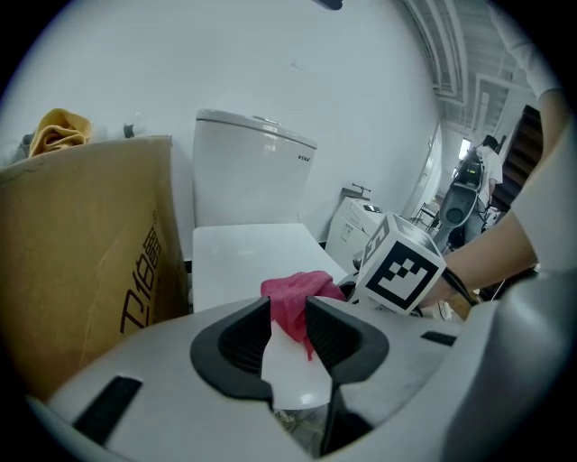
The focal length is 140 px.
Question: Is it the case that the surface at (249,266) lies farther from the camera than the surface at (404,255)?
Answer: Yes

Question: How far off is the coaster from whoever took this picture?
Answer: Not in this picture

